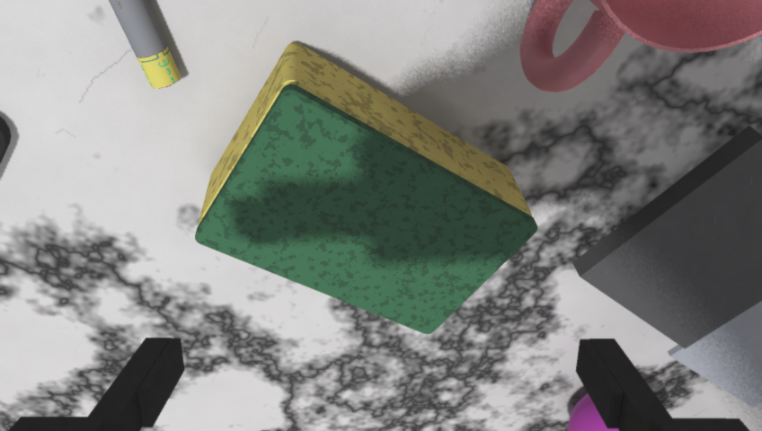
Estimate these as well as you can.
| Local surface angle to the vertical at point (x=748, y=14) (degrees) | 1 degree |
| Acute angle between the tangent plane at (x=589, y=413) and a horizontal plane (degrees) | 79 degrees |
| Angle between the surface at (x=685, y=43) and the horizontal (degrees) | 90 degrees |
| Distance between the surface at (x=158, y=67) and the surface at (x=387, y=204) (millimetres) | 88 mm |
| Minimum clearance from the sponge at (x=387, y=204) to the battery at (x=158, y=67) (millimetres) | 26 mm |
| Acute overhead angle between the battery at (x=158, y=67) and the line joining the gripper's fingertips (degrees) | 78 degrees |
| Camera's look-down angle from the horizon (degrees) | 52 degrees |
